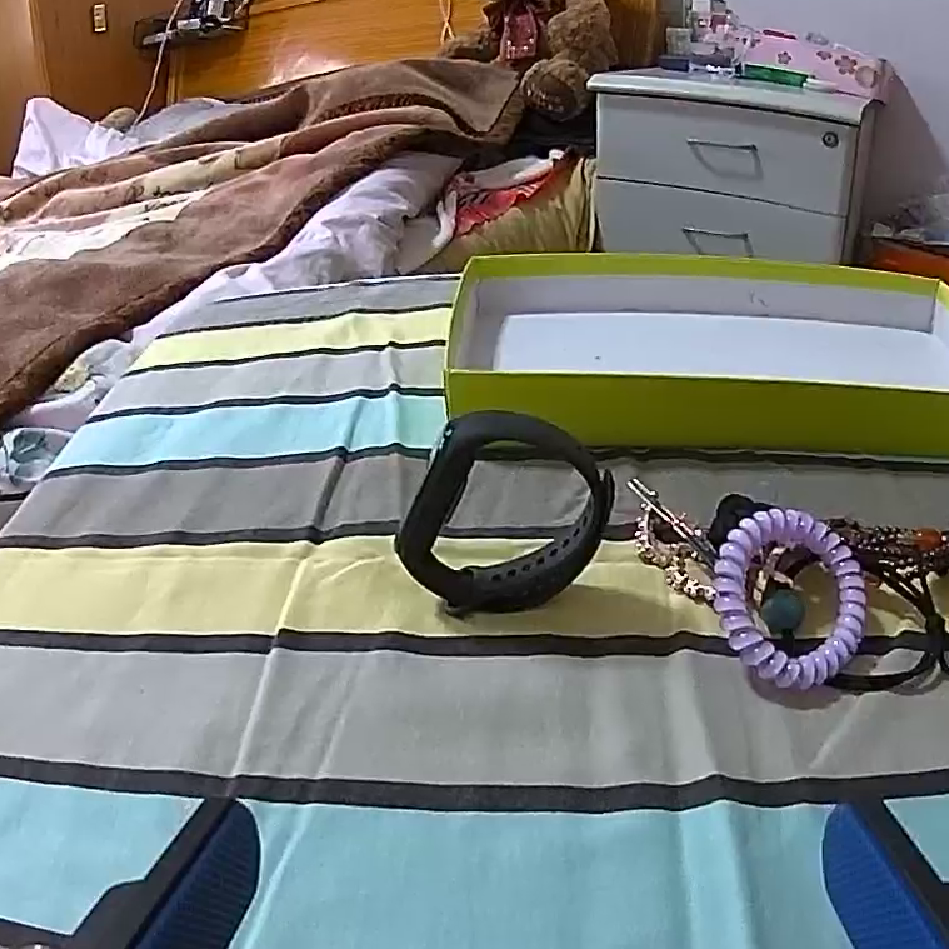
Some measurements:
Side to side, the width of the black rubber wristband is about 54 mm.
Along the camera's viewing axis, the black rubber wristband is 229 mm out.
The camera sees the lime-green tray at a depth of 367 mm.
